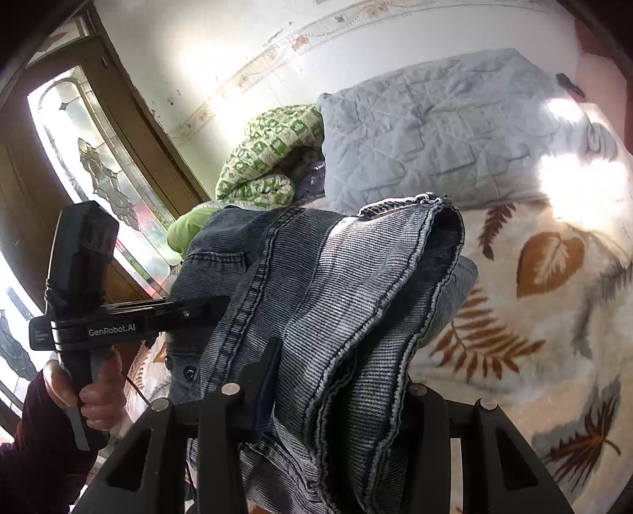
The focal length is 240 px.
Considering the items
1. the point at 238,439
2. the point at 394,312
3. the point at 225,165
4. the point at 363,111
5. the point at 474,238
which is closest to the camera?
the point at 238,439

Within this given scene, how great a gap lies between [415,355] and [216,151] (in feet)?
4.073

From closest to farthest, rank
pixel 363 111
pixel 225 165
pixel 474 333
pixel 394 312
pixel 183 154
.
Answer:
pixel 394 312 → pixel 474 333 → pixel 363 111 → pixel 225 165 → pixel 183 154

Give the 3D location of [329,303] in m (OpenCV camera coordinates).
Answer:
(0.003, 0.010, 0.101)

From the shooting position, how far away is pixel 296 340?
0.325 ft

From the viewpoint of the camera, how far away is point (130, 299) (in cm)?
82.0

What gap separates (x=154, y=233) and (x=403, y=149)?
1091 mm

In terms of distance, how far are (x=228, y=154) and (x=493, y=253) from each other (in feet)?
3.833

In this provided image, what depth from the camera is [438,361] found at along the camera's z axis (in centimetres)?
23.6

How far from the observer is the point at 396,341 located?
7.8 centimetres

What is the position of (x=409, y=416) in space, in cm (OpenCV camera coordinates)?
(3.0, 4.7, 7.0)

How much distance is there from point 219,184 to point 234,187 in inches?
1.98

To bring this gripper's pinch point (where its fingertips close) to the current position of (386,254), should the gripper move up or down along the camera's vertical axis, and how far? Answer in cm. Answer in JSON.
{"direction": "up", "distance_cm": 4.6}

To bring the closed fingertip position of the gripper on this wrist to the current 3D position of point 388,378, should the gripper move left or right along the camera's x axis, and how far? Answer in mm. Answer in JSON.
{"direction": "right", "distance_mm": 21}

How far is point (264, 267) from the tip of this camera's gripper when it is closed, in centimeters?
6.3

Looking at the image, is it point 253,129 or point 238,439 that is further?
point 253,129

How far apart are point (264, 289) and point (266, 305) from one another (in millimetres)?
11

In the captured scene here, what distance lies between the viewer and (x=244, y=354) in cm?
13.1

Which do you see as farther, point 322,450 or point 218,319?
point 218,319

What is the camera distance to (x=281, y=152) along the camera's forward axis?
590mm

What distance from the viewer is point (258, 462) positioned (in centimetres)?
9.7

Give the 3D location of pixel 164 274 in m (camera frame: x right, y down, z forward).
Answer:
(-0.744, -0.024, 0.985)

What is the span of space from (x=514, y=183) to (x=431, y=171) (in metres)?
0.154

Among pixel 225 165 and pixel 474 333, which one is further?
pixel 225 165

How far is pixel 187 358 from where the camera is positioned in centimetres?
16.6

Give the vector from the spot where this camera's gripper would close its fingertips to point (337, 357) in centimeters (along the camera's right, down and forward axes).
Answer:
(0.4, -1.0, -5.0)

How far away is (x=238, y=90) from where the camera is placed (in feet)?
2.457
